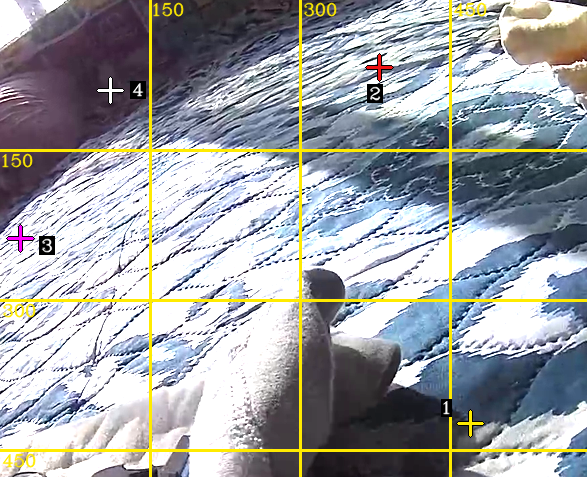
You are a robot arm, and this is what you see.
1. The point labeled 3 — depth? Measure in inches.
Roughly 25.7 inches.
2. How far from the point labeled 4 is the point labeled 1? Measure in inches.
Roughly 65.7 inches.
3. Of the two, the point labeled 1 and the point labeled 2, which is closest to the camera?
The point labeled 1.
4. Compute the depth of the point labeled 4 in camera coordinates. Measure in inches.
Roughly 61.7 inches.
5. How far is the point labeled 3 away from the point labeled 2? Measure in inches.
Roughly 21.0 inches.
